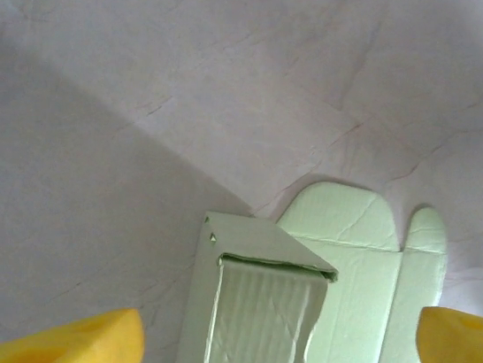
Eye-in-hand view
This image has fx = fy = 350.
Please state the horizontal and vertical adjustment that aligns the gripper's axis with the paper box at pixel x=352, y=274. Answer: Right by 2.0 in, then down by 3.2 in.
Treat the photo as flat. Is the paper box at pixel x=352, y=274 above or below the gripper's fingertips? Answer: Above.
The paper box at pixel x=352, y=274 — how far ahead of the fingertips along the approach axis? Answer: 4.8 in.
